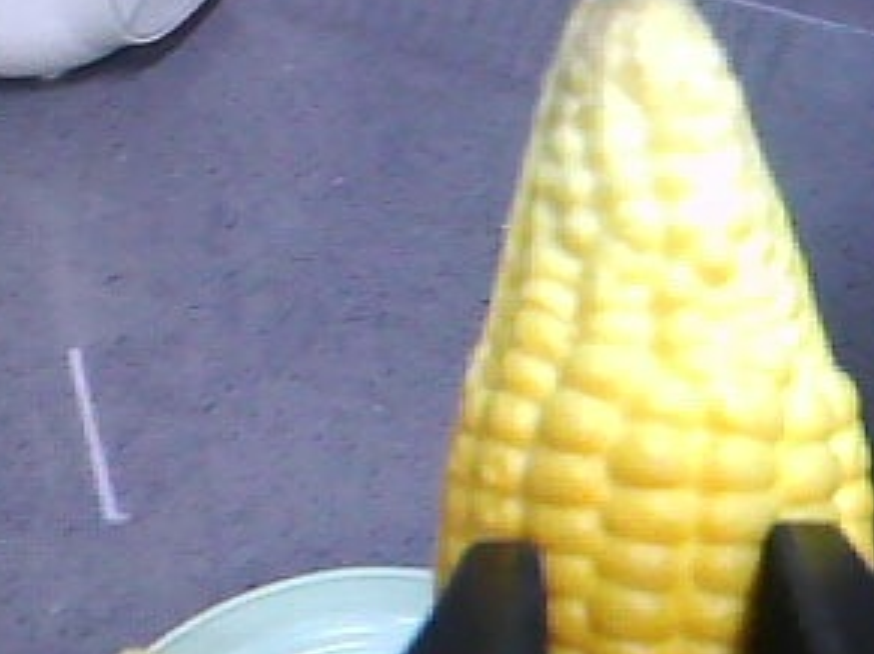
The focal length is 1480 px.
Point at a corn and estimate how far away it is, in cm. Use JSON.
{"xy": [656, 409], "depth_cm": 11.1}
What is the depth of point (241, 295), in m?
0.600
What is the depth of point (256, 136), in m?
0.664
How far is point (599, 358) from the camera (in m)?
0.113
